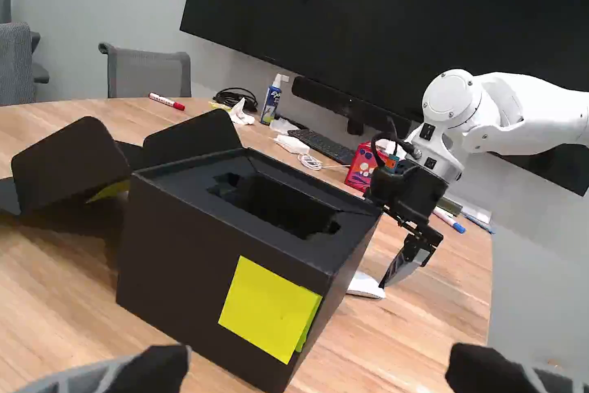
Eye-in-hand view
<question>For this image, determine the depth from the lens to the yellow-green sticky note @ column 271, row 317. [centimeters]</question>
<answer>35.0 cm</answer>
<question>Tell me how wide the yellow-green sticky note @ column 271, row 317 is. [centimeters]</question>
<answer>8.1 cm</answer>
